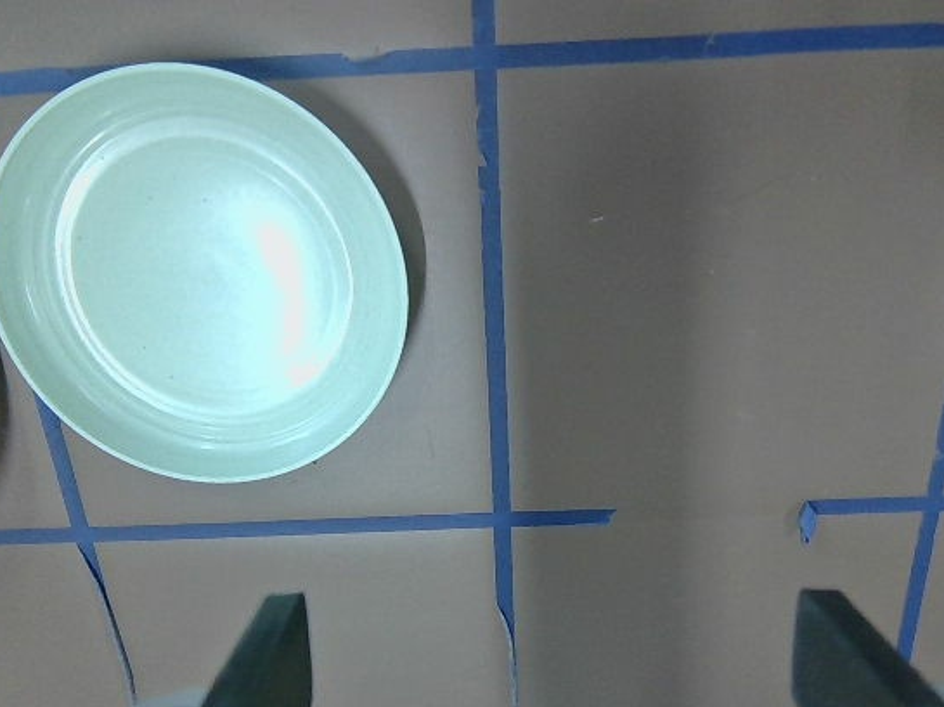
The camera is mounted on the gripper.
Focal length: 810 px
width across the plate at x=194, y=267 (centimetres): 19.5
